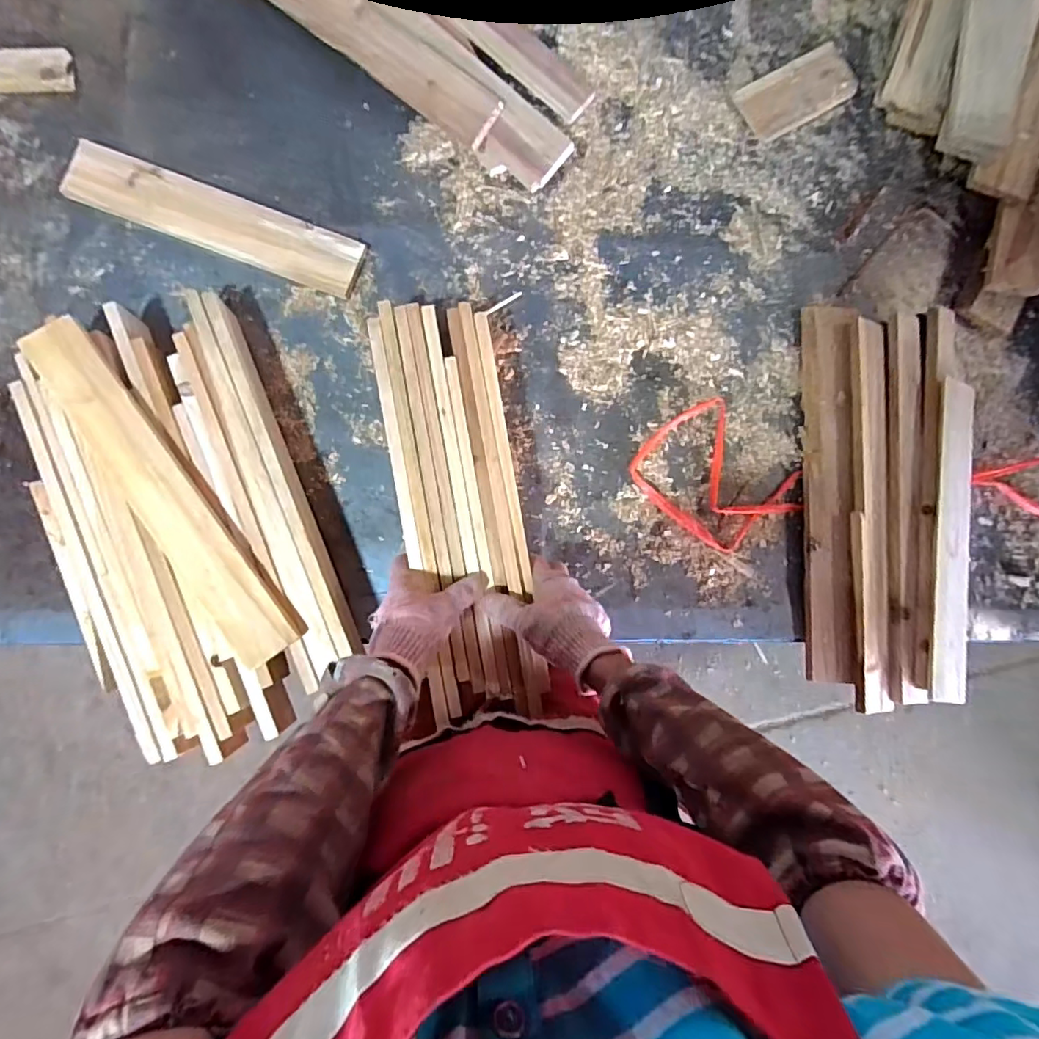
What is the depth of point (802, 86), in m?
0.714
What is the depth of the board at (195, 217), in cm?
63.7
